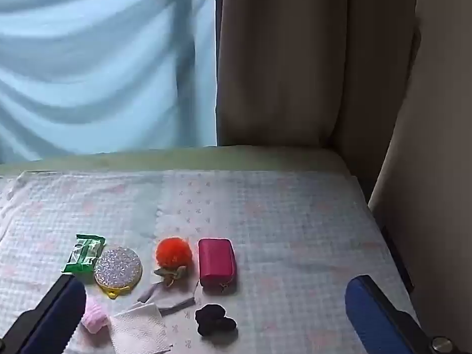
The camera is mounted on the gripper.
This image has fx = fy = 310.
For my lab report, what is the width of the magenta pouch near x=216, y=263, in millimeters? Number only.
73
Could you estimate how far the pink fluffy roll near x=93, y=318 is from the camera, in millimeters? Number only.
490
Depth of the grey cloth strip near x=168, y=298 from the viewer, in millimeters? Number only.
566
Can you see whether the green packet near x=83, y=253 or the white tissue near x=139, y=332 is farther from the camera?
green packet
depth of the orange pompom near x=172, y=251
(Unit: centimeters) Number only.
59.1
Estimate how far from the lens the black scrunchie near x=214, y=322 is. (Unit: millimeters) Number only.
497
